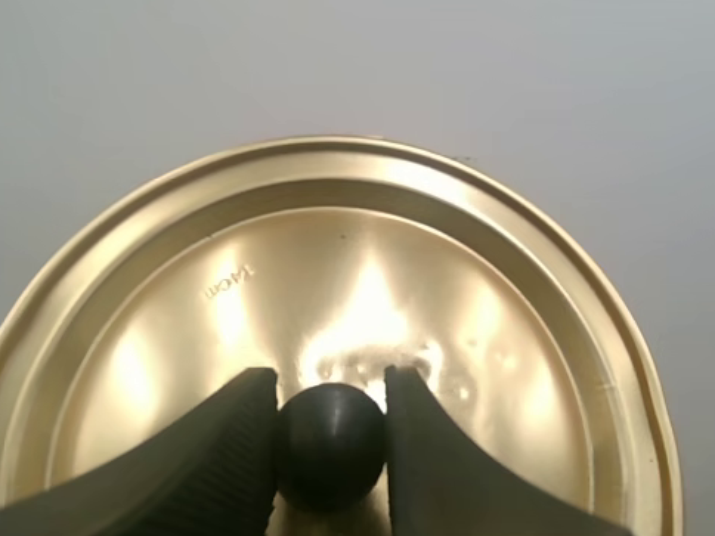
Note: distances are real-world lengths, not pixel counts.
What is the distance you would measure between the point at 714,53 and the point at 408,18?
0.19 m

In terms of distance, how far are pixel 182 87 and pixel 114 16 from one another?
0.178ft

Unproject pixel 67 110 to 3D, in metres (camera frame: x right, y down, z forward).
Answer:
(-0.169, -0.092, 0.340)

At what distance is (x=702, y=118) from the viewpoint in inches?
13.30

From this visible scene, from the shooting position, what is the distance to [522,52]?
334 mm

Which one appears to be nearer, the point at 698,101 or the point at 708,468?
the point at 698,101

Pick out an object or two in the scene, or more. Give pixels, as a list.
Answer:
- lid [309,325]

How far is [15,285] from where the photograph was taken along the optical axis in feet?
1.17

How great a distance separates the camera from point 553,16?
329 mm

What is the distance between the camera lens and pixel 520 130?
340mm

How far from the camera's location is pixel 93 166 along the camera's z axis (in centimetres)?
34.3

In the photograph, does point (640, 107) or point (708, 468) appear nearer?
point (640, 107)

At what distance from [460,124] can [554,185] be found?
0.07 meters

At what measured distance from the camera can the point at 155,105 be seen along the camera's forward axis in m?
0.34

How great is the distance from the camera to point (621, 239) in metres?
0.35

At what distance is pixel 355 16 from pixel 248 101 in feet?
0.26

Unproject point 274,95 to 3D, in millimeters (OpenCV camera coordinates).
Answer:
(-49, -103, 341)
